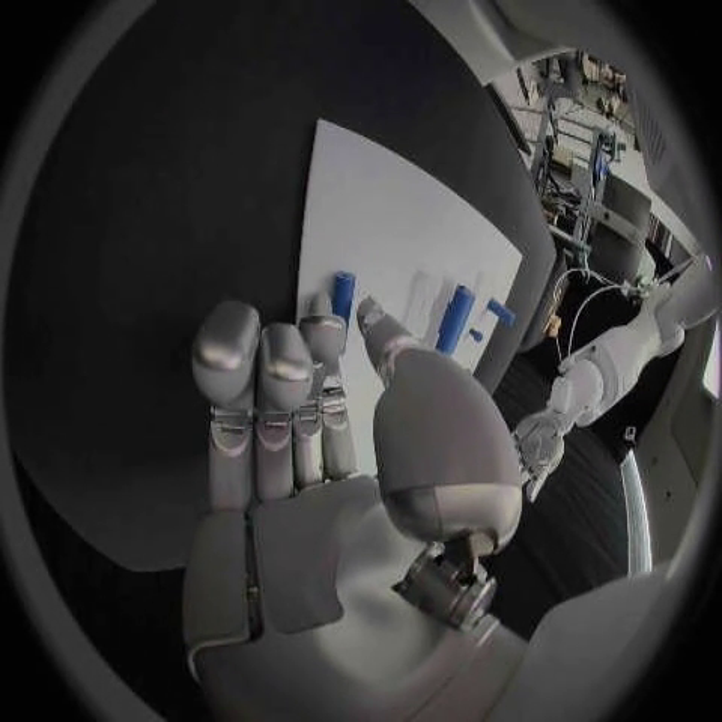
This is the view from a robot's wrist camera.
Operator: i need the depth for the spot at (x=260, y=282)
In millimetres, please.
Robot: about 116 mm
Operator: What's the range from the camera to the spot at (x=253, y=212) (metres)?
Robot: about 0.094 m
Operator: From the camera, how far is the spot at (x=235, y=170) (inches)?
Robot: about 3.1 in
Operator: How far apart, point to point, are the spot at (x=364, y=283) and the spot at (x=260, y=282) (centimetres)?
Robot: about 7.4 cm
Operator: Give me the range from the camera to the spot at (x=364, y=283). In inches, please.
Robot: about 5.8 in
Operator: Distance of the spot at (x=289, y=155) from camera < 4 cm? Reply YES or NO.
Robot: NO
